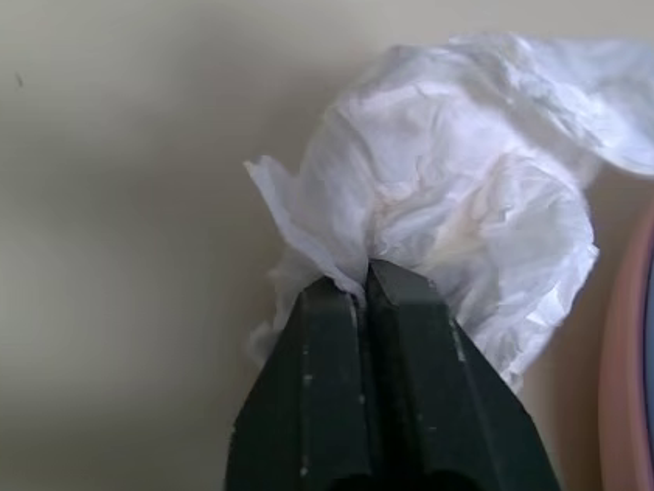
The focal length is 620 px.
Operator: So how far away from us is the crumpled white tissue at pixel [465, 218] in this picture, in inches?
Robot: 4.0
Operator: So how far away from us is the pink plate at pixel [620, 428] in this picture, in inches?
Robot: 4.0
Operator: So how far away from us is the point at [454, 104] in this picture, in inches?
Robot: 4.1
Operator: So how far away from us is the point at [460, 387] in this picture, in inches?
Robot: 2.6
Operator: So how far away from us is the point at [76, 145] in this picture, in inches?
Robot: 4.3
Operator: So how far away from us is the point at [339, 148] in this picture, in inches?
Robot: 4.0
